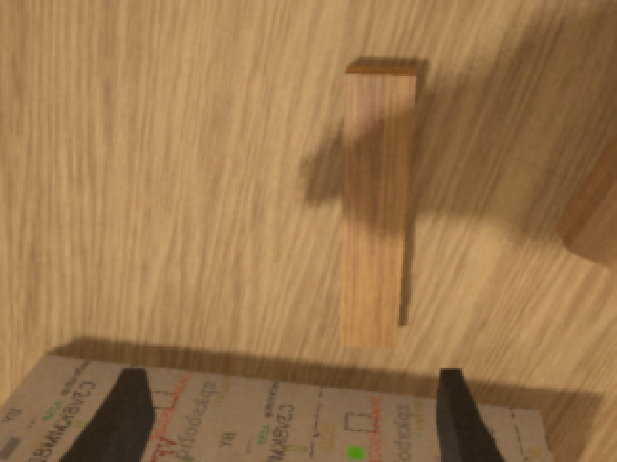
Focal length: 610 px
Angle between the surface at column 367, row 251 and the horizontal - 0°
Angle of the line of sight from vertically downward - 26°
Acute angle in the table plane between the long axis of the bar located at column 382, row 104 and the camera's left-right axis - 89°
